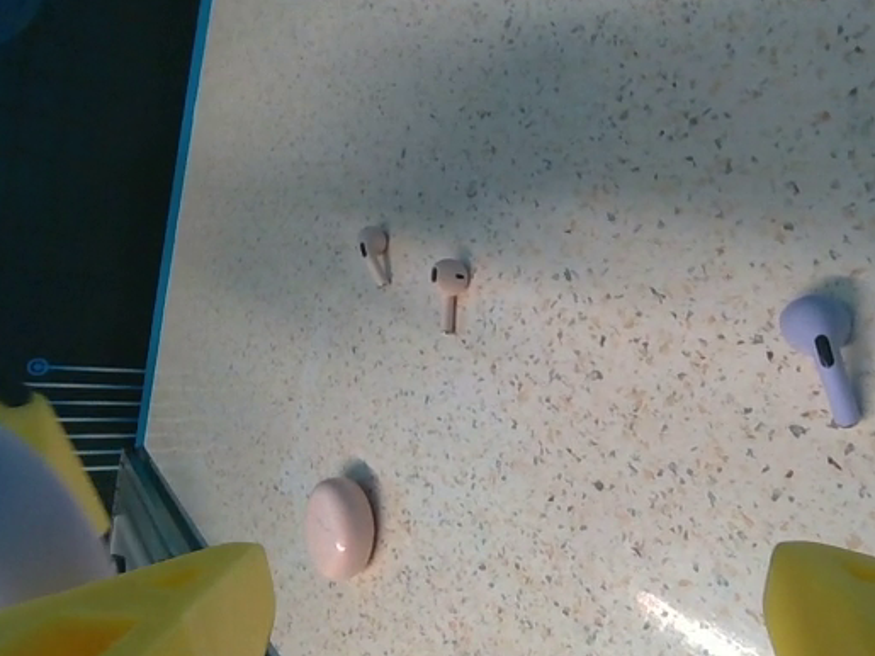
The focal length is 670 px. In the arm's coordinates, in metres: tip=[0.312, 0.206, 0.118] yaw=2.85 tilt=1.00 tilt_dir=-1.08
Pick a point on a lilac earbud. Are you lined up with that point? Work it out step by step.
Lilac earbud: pixel (816, 322)
Going straight down, the gripper lands at: (836, 516)
Gap right in the picture ≈ 0.006 m, ignoring height (the point only appears left of the landing spot because of the viewpoint)
Gap up in the picture ≈ 0.047 m
Picture right, in the arm's axes = (cos(yaw), sin(yaw)) = (cos(2.85), sin(2.85)) = (-0.958, 0.287)
Picture up, in the arm's axes = (-sin(yaw), cos(yaw)) = (-0.287, -0.958)
Move = gap right · picture right + gap up · picture up = 0.006 · (-0.958, 0.287) + 0.047 · (-0.287, -0.958) = (-0.019, -0.043) m
Target = tip + move = (0.312, 0.206) + (-0.019, -0.043) = (0.293, 0.163) m
Length of the move = √((-0.019)² + (-0.043)²) = 0.047 m
Lined up (within 0.02 m)? 0.047 ≥ 0.02, so no
